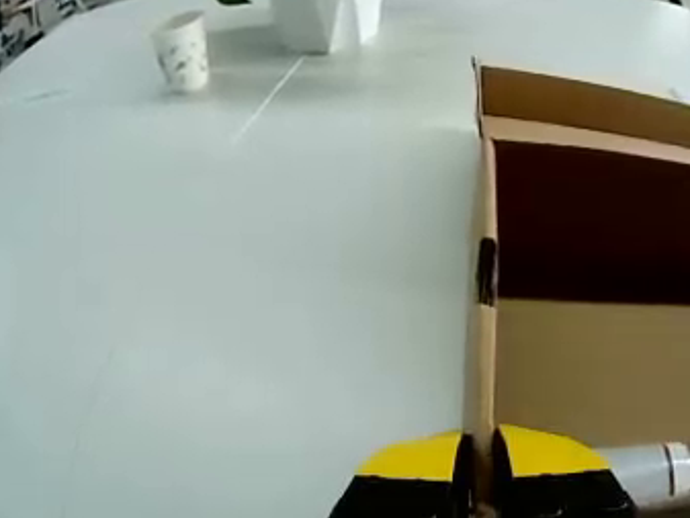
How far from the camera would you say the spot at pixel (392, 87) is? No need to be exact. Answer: 41 centimeters
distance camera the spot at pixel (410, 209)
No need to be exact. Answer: 29 centimeters
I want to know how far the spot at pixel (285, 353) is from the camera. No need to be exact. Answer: 23 centimeters
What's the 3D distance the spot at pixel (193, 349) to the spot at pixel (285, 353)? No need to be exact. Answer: 6 centimeters
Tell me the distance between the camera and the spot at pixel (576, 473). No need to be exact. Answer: 7 centimeters
